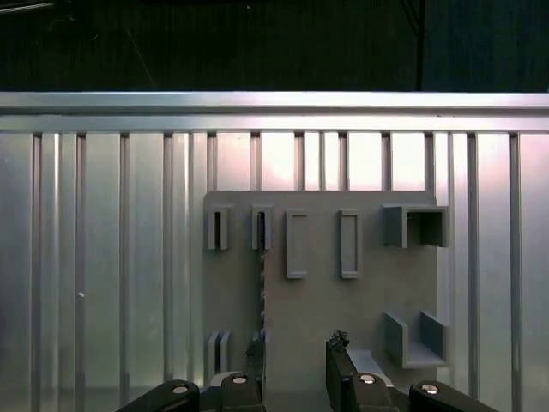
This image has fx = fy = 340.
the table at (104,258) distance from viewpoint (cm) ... 30.3
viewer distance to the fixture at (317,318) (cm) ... 29.9
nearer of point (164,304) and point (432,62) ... point (164,304)
